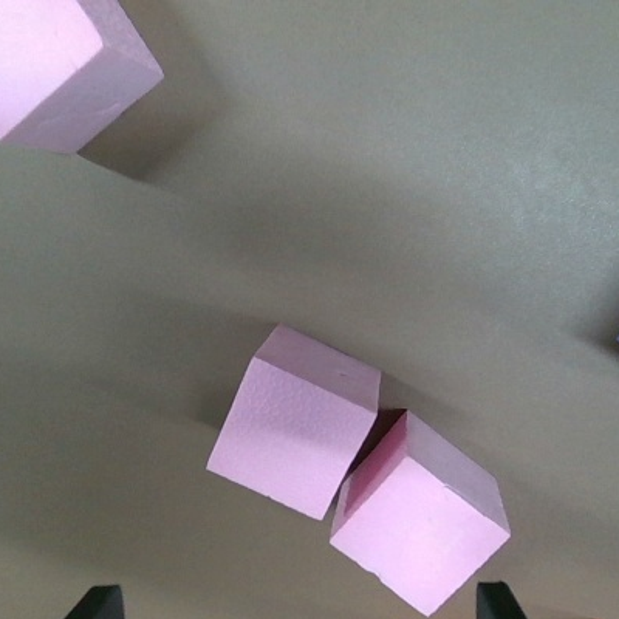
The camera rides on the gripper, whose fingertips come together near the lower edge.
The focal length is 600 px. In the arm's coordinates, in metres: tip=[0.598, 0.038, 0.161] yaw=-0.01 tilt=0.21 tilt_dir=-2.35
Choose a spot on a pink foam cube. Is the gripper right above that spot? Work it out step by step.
Pink foam cube: at (304, 409)
Going straight down, the gripper lands at: (348, 447)
Offset right in the image ~ -0.019 m
Offset up in the image ~ 0.018 m
Image right, in the arm's axes = (cos(yaw), sin(yaw)) = (cos(-0.01), sin(-0.01)) = (1.000, -0.010)
Image up, in the arm's axes = (-sin(yaw), cos(yaw)) = (0.010, 1.000)
Move = offset right * image right + offset up * image up = -0.019 * (1.000, -0.010) + 0.018 * (0.010, 1.000) = (-0.019, 0.018) m
Target = tip + move = (0.598, 0.038) + (-0.019, 0.018) = (0.579, 0.056) m
Length of the move = sqrt((-0.019)**2 + 0.018**2) = 0.026 m
Lined up (within 0.02 m)? 0.026 >= 0.02, so no
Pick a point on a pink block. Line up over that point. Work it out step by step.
Pink block: at (421, 522)
Going straight down, the gripper lands at: (348, 447)
Offset right in the image ~ 0.032 m
Offset up in the image ~ -0.037 m
Image right, in the arm's axes = (cos(yaw), sin(yaw)) = (cos(-0.01), sin(-0.01)) = (1.000, -0.010)
Image up, in the arm's axes = (-sin(yaw), cos(yaw)) = (0.010, 1.000)
Move = offset right * image right + offset up * image up = 0.032 * (1.000, -0.010) + (-0.037) * (0.010, 1.000) = (0.032, -0.037) m
Target = tip + move = (0.598, 0.038) + (0.032, -0.037) = (0.630, 0.001) m
Length of the move = sqrt(0.032**2 + (-0.037)**2) = 0.049 m
Lined up before moving (within 0.02 m)? 0.049 >= 0.02, so no
